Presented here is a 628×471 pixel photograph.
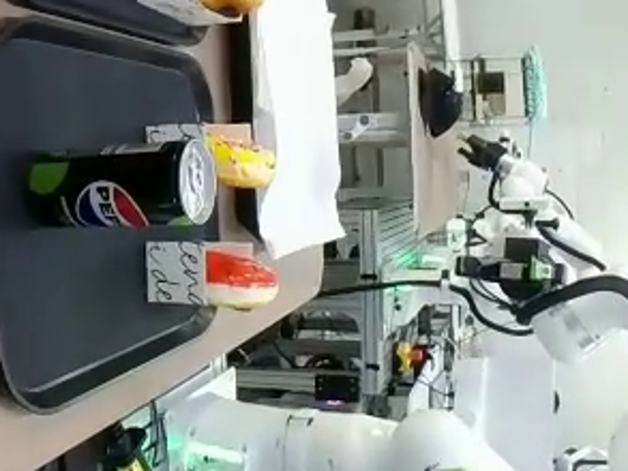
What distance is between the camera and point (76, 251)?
0.532 metres

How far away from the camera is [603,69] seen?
15.412 ft

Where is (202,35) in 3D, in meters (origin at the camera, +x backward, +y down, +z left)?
(-0.724, -0.193, 0.104)

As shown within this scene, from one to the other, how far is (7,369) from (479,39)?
483.6cm

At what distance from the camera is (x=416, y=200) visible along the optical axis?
96.95 inches

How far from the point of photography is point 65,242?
0.517 m

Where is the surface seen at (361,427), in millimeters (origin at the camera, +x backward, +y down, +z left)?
(-998, 250, -65)

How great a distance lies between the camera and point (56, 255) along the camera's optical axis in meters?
0.509

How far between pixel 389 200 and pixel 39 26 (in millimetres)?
2211

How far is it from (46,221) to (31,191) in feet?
0.083

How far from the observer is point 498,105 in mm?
3355

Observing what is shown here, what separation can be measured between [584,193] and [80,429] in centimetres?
477.8

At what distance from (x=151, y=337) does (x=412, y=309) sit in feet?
7.818

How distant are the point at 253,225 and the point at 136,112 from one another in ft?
0.816

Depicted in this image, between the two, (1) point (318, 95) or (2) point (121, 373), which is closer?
(2) point (121, 373)

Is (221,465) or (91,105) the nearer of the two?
(91,105)

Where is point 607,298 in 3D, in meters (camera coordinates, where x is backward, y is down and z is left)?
(-1.086, 0.090, -0.433)

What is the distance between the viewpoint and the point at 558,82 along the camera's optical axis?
4807 millimetres

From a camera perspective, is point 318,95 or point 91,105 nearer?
point 91,105

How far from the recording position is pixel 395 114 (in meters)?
2.583

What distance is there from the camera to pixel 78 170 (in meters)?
0.466
